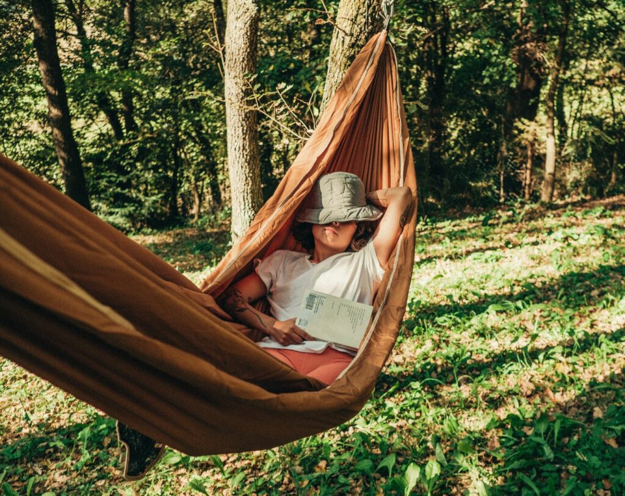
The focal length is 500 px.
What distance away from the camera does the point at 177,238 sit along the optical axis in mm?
7910

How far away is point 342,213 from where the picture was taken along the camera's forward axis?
7.38ft

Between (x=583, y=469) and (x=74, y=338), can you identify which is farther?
(x=583, y=469)

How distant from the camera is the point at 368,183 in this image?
8.71 feet

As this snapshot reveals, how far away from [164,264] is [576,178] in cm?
767

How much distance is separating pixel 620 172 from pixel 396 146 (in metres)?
6.96

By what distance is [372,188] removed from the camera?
264 cm

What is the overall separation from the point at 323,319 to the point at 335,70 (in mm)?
1490

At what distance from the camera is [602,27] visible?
678cm

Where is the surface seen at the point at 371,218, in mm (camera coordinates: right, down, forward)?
(267, -133, 2271)

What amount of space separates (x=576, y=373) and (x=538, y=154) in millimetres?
6008

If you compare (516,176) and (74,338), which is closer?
(74,338)

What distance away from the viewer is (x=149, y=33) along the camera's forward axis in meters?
8.02

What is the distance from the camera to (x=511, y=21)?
6520mm

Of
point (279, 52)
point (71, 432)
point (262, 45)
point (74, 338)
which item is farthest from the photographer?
point (262, 45)

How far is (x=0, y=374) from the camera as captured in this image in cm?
335

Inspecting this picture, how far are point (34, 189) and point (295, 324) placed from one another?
1198mm

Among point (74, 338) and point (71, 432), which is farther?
point (71, 432)

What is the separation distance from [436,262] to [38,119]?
7.20m

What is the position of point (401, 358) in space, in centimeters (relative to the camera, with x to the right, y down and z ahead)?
(52, 64, 291)

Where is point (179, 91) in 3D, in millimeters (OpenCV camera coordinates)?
(-2140, -2519, 8070)

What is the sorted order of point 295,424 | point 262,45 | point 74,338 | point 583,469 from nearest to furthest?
point 74,338 → point 295,424 → point 583,469 → point 262,45

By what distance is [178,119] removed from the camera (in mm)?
8406
